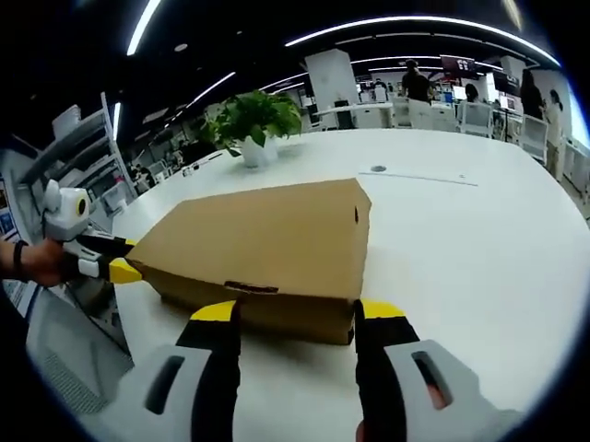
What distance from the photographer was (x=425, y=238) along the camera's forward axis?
219 mm

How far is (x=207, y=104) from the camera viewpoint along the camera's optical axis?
16.549 feet

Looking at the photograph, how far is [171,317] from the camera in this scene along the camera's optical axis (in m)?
0.206

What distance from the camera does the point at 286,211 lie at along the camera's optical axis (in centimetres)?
18.0

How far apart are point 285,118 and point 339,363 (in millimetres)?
670

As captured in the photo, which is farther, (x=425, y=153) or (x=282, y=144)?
(x=282, y=144)

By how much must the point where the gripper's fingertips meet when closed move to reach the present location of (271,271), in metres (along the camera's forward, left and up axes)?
(-0.005, 0.027, 0.020)

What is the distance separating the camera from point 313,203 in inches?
7.06

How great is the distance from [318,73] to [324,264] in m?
5.932

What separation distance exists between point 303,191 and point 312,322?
0.129 meters

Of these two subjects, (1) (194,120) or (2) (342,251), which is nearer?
(2) (342,251)

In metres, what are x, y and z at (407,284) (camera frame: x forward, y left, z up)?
(0.176, -0.120, -0.073)

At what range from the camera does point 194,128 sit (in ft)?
17.164

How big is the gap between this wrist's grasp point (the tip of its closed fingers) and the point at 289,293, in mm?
30

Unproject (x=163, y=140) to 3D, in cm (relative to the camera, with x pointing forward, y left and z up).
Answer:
(474.3, 417.5, 243.6)

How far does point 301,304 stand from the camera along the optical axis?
0.109 meters

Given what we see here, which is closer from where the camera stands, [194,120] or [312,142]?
[312,142]

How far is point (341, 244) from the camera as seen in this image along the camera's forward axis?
12.7 centimetres

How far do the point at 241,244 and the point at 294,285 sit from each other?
0.068 m

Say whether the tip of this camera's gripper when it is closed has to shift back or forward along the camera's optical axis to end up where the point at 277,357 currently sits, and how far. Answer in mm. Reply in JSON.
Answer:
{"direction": "forward", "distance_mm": 20}

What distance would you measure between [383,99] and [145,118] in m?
6.802

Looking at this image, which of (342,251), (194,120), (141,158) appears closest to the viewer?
(342,251)

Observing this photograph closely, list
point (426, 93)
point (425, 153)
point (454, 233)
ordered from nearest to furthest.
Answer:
point (454, 233) < point (425, 153) < point (426, 93)

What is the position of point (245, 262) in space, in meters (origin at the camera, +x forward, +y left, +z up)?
(0.136, 0.037, -0.033)

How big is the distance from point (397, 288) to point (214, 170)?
947mm

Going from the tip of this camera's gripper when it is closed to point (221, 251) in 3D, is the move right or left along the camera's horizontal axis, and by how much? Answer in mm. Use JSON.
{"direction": "left", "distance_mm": 74}

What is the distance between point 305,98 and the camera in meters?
5.047
